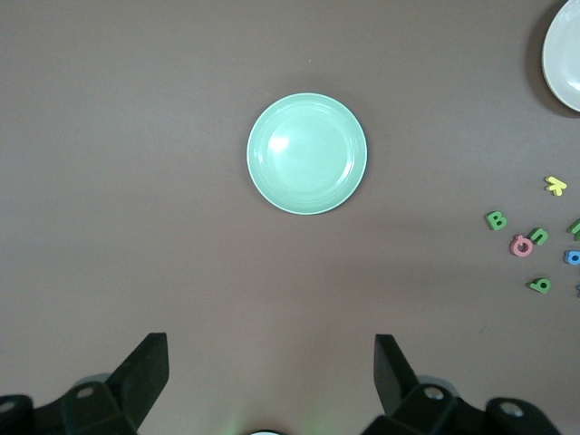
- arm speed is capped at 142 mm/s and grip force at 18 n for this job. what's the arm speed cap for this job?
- the arm speed is capped at 142 mm/s.
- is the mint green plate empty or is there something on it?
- the mint green plate is empty.
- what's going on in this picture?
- a robot gripper's dark fingers are over a grey-brown surface with a mint green plate, part of a white plate and some small colourful letters.
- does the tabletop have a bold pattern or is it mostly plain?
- mostly plain
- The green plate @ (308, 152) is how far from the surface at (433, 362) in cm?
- About 45.5cm, straight-line.
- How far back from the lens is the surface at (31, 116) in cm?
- The depth is 62.4cm.
